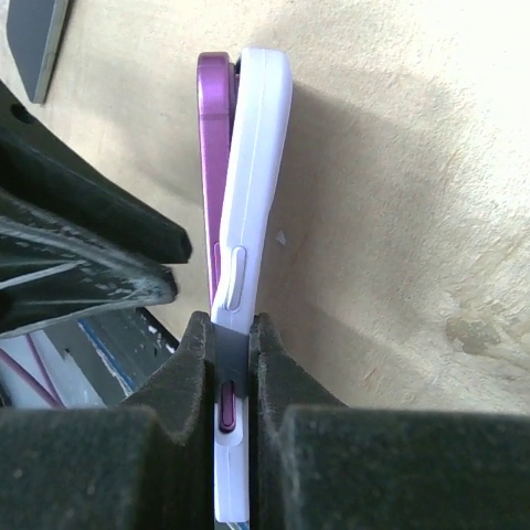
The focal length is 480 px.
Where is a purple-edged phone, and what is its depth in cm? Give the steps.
Position in the image: (214, 66)
Edge pixels: (216, 52), (216, 285)
Size in the image = 285 - 52 = 233 px
Actual size ≈ 5.9 cm
Depth = focal length × actual size / size in the image = 480 × 5.9 / 233 = 12.2 cm
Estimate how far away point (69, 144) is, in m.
0.336
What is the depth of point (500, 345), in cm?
13.3
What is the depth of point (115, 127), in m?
0.278
